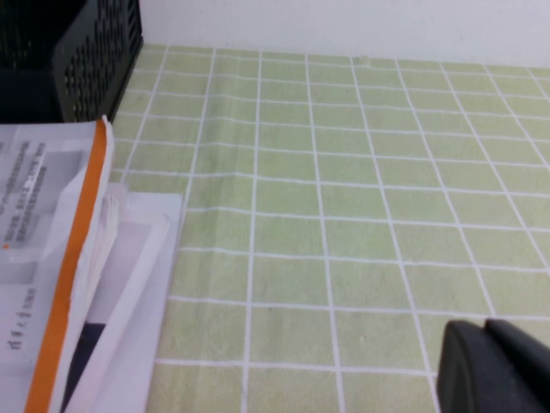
please estimate depth for the spot at pixel [351, 19]
(A) 21.4 inches
(B) 7.5 inches
(C) 12.7 inches
Answer: A
distance the spot at pixel [367, 305] and the spot at pixel [231, 250]
(A) 3.7 inches
(B) 2.5 inches
Answer: A
how far between the spot at pixel [292, 175] and the spot at pixel [351, 19]
(A) 5.2 inches
(B) 9.0 inches
Answer: B
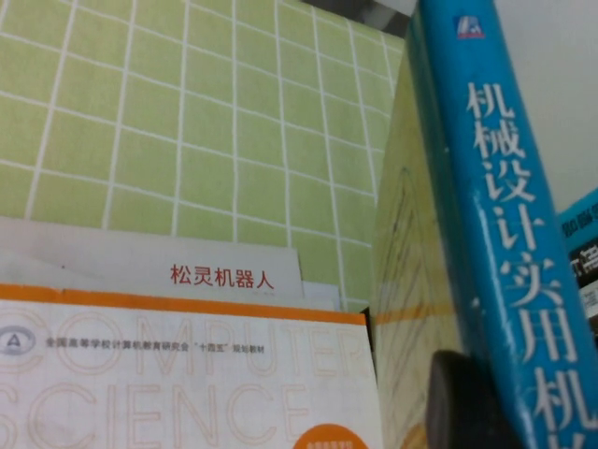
please estimate depth for the spot at pixel [489, 371]
(A) 3.6 inches
(B) 1.6 inches
Answer: A
distance the spot at pixel [489, 371] and the spot at pixel [436, 365]
Answer: 0.6 inches
how far between the spot at pixel [596, 375] and the spot at pixel [448, 361]
(A) 1.0 inches
(B) 0.5 inches
Answer: A
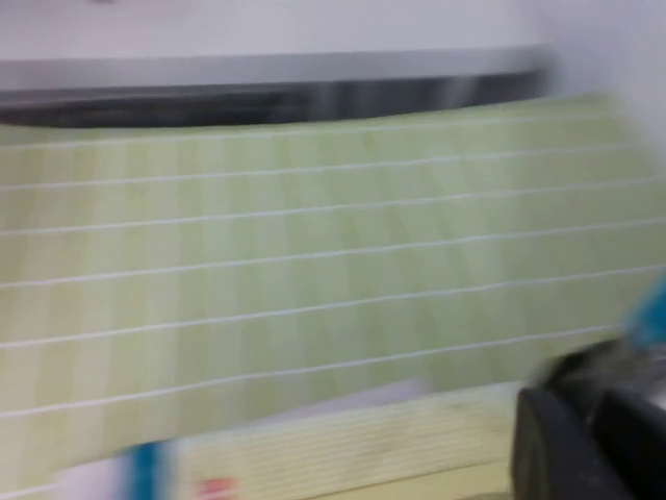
please estimate depth for the spot at pixel [622, 435]
(A) 4.1 inches
(B) 1.5 inches
(C) 2.5 inches
Answer: A
distance the spot at pixel [622, 435] and the spot at pixel [412, 457]
(A) 8.3 inches
(B) 12.4 inches
Answer: A
how far between the spot at pixel [616, 442] and the spot at pixel [483, 453]
(A) 4.1 inches
(B) 8.6 inches
(C) 2.0 inches
Answer: B
